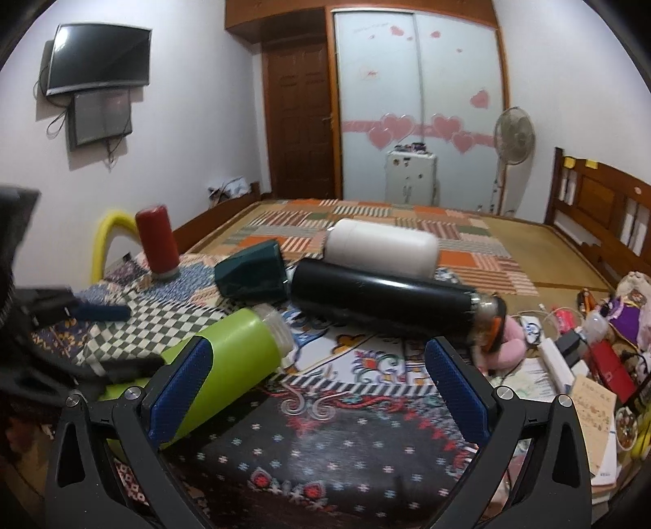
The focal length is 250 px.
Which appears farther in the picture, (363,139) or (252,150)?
(252,150)

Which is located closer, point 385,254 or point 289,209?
point 385,254

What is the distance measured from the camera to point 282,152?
8.618 ft

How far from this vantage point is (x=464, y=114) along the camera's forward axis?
1499mm

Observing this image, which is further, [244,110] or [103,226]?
[244,110]

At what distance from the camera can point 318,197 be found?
2.79 meters

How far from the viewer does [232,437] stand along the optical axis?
15.0cm

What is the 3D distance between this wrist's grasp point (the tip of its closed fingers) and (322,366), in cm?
10.0

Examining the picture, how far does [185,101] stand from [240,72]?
1.00 m

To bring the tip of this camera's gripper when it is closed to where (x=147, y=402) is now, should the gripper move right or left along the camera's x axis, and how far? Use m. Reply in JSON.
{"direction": "left", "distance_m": 0.058}

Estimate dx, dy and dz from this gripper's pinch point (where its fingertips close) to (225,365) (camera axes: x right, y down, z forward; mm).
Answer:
(-66, 30, 30)

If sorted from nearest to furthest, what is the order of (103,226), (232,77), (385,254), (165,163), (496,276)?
(385,254)
(496,276)
(103,226)
(165,163)
(232,77)

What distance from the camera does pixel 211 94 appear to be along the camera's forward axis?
63.31 inches

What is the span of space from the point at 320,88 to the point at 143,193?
2052mm

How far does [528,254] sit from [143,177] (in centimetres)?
200.6

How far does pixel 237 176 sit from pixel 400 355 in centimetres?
244.3

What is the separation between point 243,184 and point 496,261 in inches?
74.17

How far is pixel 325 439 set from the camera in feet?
0.50

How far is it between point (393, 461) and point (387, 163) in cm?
177.3

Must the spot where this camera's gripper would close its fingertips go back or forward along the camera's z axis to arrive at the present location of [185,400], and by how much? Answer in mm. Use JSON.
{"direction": "back", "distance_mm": 50}

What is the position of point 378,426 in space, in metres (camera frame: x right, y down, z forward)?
(0.046, 0.117, 0.159)

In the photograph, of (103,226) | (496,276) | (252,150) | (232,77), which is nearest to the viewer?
(496,276)

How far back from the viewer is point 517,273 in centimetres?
64.7

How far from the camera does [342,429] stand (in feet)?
0.52

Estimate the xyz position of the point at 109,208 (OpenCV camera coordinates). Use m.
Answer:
(-1.106, -0.328, 0.967)

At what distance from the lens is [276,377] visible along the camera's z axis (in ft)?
0.67

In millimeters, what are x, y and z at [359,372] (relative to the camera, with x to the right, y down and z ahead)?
(37, 92, 209)
